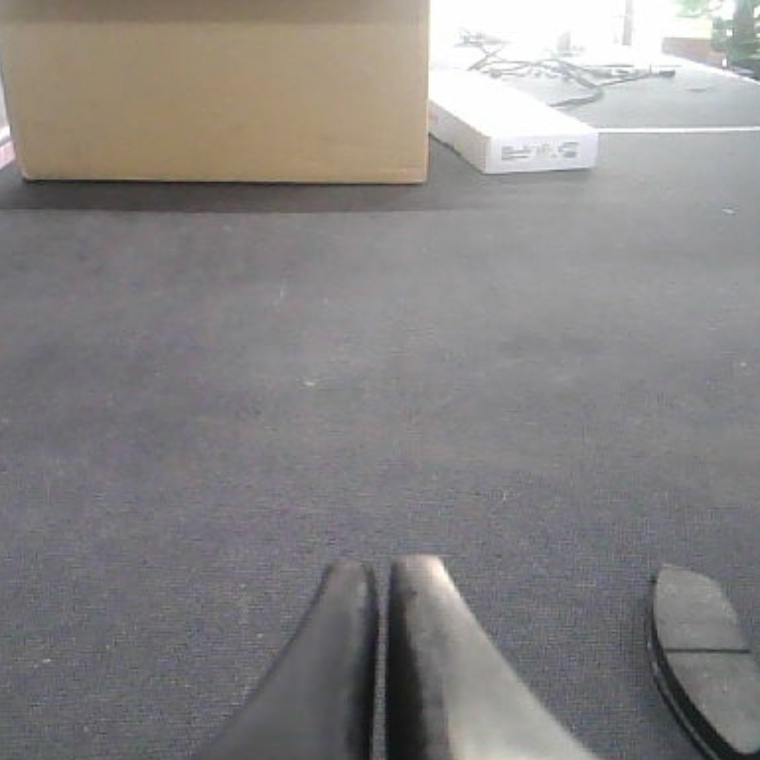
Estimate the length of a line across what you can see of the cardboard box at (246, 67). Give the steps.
Real span ≈ 45.1 cm
Edges: (0, 67), (425, 67)
Span in pixels = 425 − 0 = 425 px
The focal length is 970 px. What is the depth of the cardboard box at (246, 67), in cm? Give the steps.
Depth = focal length × real span / span in pixels = 970 × 45.1 / 425 = 102.9 cm
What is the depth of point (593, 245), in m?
0.886
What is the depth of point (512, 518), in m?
0.464
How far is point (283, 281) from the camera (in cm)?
79.0
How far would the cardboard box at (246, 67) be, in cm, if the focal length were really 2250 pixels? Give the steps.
Depth = focal length × real span / span in pixels = 2250 × 45.1 / 425 = 238.8 cm
